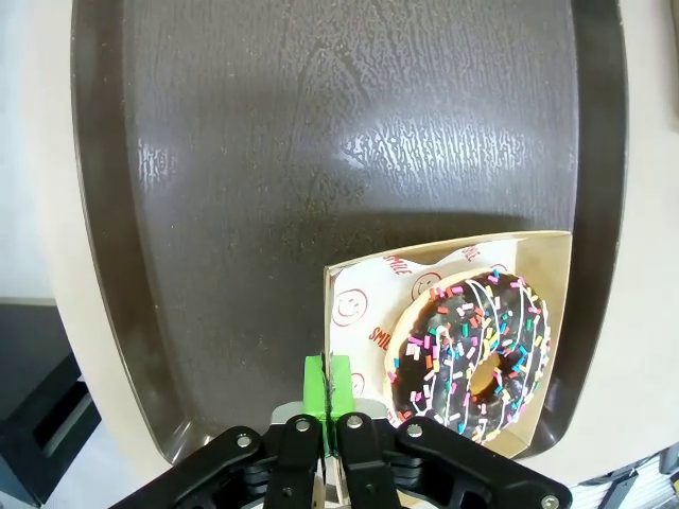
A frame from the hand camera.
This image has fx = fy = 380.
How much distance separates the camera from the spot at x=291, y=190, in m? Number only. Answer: 0.193
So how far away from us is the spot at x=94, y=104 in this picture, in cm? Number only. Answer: 16.2
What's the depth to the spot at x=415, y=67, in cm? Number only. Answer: 17.2
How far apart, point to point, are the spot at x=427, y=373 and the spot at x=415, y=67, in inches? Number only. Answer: 5.7
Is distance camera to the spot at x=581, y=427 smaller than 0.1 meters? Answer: No.
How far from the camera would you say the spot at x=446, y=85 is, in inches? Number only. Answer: 6.9
